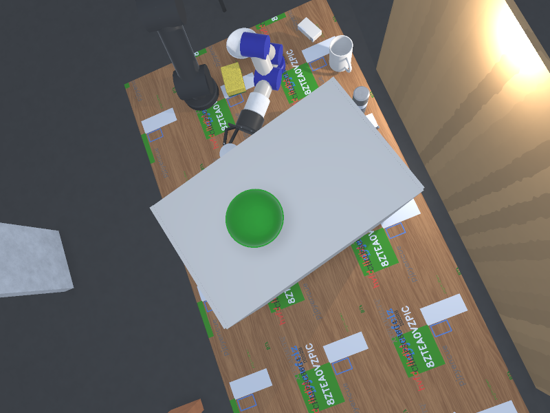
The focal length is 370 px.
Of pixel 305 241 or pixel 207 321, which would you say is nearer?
pixel 305 241

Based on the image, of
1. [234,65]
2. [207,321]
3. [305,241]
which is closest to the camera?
[305,241]

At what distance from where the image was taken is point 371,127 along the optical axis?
79.6cm

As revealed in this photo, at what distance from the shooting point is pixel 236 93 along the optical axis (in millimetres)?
1401

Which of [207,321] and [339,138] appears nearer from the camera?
[339,138]

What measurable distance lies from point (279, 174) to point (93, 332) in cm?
193.9

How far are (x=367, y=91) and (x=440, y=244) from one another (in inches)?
22.05

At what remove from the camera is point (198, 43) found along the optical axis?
2.410 metres

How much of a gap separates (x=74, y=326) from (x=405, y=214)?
2025 mm

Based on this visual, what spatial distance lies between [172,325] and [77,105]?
157.5cm

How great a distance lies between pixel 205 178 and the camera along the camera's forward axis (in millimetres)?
828

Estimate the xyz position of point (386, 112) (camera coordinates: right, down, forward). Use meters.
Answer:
(0.655, -0.554, 2.168)

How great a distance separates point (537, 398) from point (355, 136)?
6.200 ft

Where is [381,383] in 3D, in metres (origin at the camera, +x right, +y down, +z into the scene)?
(0.341, 0.565, 1.178)

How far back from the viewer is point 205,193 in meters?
0.823

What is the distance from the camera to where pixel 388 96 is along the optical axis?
2.182m

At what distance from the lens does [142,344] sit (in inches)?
83.99

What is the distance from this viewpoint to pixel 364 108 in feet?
4.162

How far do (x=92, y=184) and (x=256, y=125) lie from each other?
162.3 centimetres

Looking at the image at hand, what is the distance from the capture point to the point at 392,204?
30.10 inches

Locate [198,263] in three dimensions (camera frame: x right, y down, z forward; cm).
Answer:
(-16.7, 12.5, 79.8)

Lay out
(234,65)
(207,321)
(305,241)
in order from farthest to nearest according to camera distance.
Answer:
1. (234,65)
2. (207,321)
3. (305,241)
